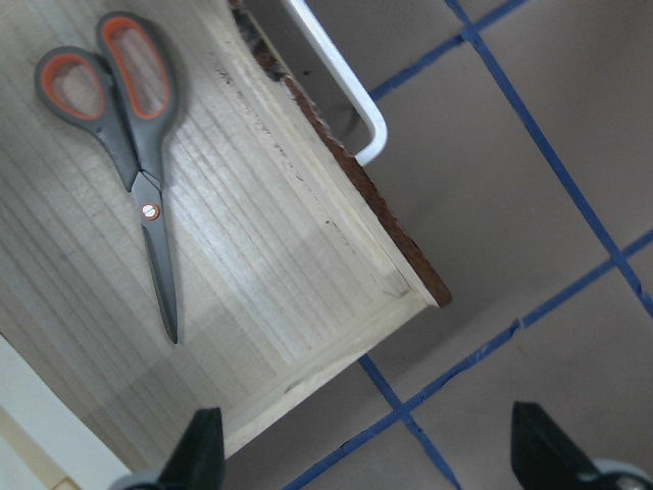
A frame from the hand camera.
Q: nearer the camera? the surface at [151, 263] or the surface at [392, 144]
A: The surface at [151, 263] is closer.
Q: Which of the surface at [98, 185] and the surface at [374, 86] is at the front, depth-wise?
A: The surface at [98, 185] is the nearer one.
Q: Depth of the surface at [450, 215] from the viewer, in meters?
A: It's 0.419 m away.
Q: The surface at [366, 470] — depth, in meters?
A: It's 0.429 m away.
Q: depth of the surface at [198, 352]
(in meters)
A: Looks like 0.294 m.
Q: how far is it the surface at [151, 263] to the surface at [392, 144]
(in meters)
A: 0.228 m or so.
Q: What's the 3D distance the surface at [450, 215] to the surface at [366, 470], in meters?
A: About 0.241 m, straight-line.
